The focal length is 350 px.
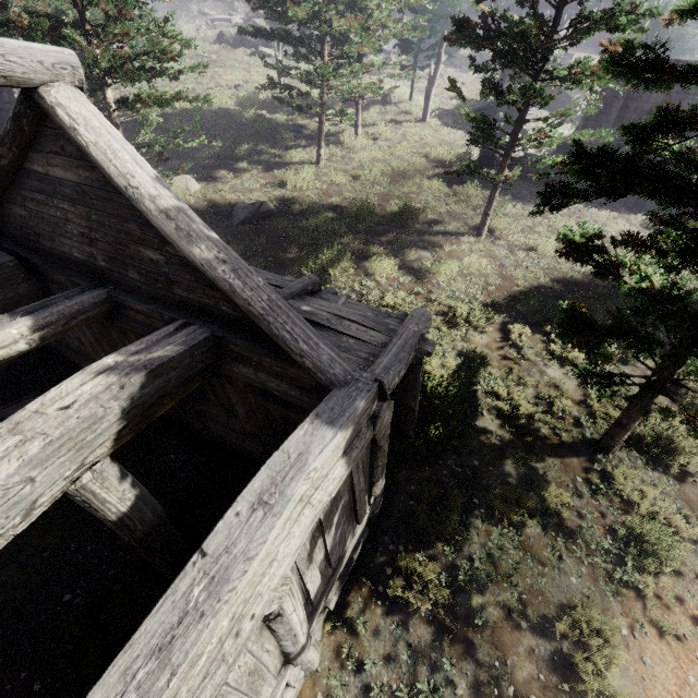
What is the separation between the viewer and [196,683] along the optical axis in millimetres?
2264

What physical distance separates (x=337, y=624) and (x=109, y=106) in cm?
1425

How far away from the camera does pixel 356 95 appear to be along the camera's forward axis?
20.7 metres

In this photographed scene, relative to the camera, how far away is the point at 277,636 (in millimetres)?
3492

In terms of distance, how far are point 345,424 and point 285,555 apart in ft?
4.08

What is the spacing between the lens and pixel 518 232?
1600 cm

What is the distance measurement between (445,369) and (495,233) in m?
9.30

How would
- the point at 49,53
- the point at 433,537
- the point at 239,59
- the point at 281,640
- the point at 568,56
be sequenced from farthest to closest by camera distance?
1. the point at 568,56
2. the point at 239,59
3. the point at 433,537
4. the point at 49,53
5. the point at 281,640

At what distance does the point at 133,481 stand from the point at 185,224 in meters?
3.32

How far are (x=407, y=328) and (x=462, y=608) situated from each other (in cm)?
480

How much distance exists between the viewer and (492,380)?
31.1 ft

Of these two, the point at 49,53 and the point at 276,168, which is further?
the point at 276,168

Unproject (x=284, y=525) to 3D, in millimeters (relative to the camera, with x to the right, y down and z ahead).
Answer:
(-537, 1457, 2887)

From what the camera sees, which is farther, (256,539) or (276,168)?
(276,168)

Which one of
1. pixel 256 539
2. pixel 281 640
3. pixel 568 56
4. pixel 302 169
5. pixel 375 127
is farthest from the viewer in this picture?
pixel 568 56

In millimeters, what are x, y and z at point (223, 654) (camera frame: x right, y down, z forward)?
(-885, 2150, 2453)

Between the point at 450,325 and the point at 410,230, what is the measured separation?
246 inches

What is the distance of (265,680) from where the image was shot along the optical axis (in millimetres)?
3703

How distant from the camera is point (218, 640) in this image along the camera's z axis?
2.38 meters

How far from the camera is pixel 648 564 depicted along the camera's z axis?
6375 mm

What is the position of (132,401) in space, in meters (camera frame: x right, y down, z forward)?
(-2.39, 0.58, 3.86)

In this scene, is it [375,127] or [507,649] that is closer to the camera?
[507,649]

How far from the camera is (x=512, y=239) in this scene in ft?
50.6
